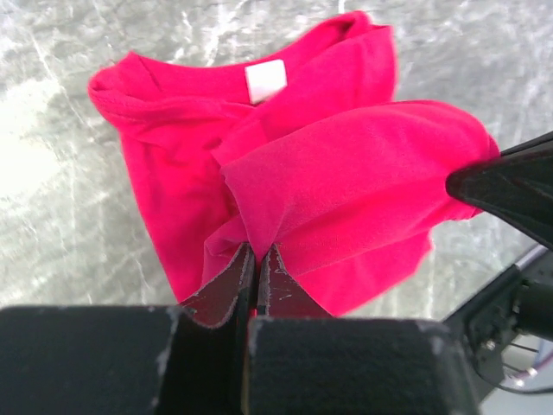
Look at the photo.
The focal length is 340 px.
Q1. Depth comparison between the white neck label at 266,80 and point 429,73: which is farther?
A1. Seen from the camera, of the white neck label at 266,80 and point 429,73 the further one is point 429,73.

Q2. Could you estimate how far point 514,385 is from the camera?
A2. Along the camera's viewing axis, point 514,385 is 43.0 cm out.

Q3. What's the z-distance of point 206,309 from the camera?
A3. From the viewpoint of this photo, point 206,309 is 7.7 cm away.

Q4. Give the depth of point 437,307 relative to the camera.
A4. From where the picture was taken, point 437,307 is about 35.6 cm away.

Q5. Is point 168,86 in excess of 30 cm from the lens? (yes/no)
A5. No

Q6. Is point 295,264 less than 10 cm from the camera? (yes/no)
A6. No

